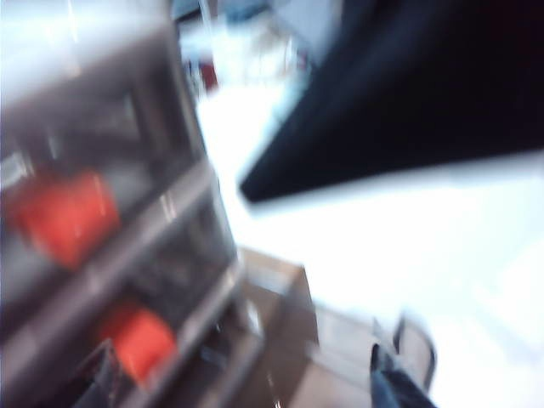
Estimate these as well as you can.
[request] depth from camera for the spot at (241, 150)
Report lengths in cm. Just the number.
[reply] 54.6
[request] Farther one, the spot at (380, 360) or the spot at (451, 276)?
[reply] spot at (451, 276)
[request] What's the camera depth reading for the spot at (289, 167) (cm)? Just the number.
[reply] 11.2
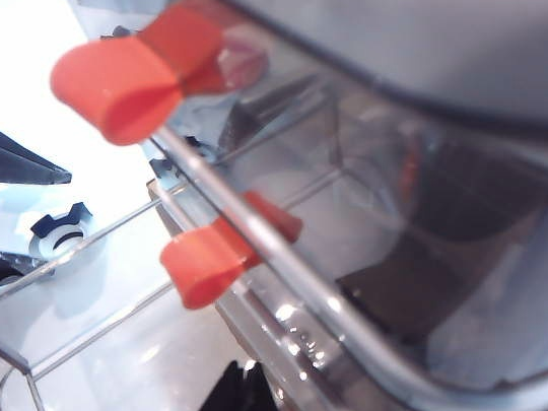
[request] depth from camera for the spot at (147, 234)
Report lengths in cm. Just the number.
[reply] 33.7
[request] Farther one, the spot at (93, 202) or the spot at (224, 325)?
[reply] spot at (93, 202)
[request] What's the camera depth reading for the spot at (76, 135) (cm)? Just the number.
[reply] 43.0
